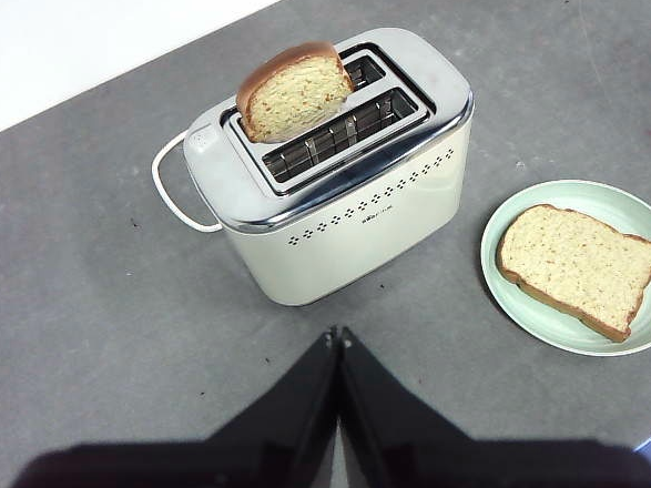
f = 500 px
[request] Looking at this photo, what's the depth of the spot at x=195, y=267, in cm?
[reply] 60.8 cm
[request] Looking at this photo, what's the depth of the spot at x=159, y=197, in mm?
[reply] 670 mm
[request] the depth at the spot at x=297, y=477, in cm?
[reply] 7.8 cm
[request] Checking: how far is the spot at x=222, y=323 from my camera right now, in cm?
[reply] 56.6 cm
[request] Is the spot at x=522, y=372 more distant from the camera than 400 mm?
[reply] yes
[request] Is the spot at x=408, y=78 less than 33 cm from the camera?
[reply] no
